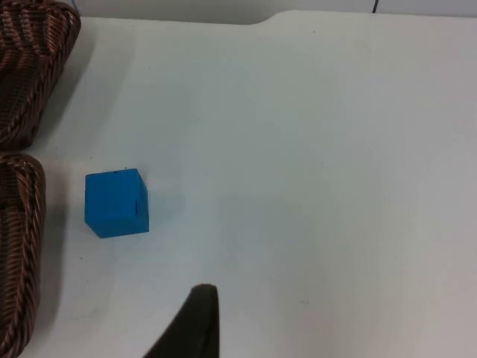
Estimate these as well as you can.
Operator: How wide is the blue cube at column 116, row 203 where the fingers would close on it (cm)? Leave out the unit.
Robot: 6.5
